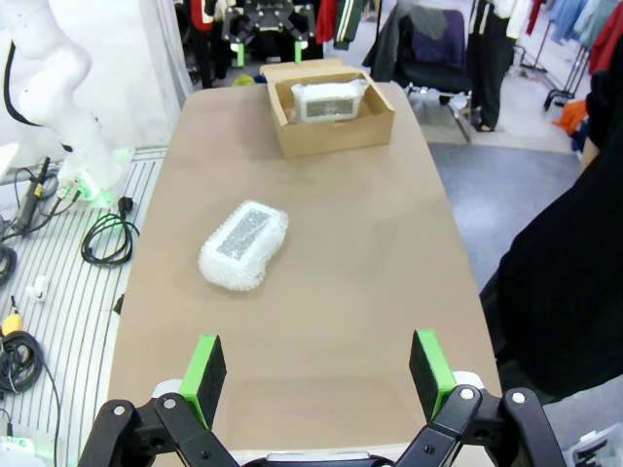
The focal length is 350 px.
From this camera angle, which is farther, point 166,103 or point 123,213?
point 166,103

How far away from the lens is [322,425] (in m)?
0.433

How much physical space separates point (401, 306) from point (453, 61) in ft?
7.210

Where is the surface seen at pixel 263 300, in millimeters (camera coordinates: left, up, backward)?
(77, -93, -546)

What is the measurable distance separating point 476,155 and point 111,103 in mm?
2272

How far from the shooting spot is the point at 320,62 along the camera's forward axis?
875 millimetres

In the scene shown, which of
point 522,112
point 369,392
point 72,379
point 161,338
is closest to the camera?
point 369,392

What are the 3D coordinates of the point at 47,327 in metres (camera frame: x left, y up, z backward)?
(0.604, -0.198, -0.632)

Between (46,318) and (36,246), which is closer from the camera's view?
(46,318)

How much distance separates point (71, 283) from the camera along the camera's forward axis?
0.699m

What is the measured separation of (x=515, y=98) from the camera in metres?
2.607

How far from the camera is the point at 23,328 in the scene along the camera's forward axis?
62.3 cm

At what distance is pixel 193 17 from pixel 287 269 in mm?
1683

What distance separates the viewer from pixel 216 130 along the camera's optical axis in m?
0.795

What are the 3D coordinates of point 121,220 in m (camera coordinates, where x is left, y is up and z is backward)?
(0.464, 0.049, -0.776)

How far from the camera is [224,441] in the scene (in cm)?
41.9

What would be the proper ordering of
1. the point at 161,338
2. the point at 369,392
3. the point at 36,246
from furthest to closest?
the point at 36,246, the point at 161,338, the point at 369,392

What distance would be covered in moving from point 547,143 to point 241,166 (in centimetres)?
258.3

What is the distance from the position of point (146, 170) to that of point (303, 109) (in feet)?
1.574

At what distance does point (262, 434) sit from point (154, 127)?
193.8cm

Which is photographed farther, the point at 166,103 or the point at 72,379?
the point at 166,103

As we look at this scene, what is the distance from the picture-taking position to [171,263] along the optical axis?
1.918ft

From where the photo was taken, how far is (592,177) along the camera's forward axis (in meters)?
0.415
